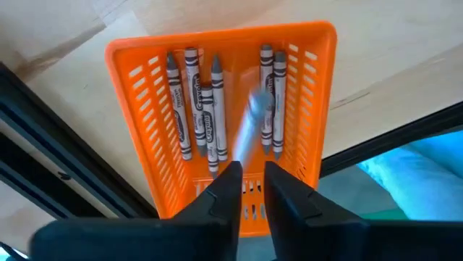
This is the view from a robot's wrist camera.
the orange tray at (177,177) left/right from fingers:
5.6 centimetres to the left
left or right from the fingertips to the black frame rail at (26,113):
left
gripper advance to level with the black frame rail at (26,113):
7.2 centimetres
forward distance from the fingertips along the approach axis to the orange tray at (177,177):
7.2 centimetres
